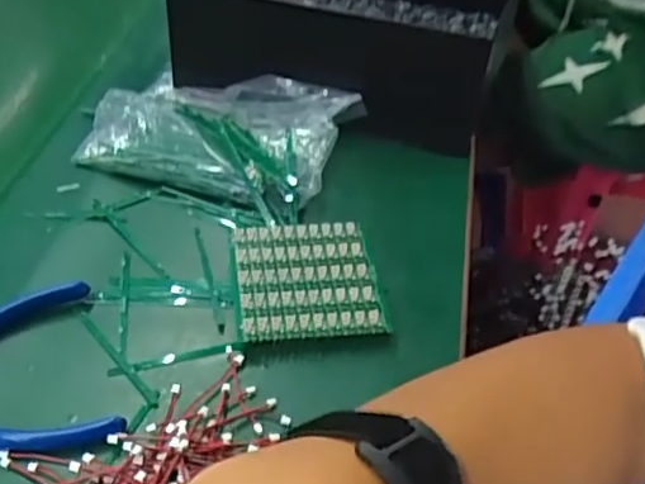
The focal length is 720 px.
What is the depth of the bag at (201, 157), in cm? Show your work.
Opposite edges: (100, 100), (327, 161)
Physical size ≈ 16.3 cm
Apparent size = √((327 - 100)² + (161 - 100)²) = 235 px
Depth = focal length × physical size / apparent size = 720 × 16.3 / 235 = 49.9 cm
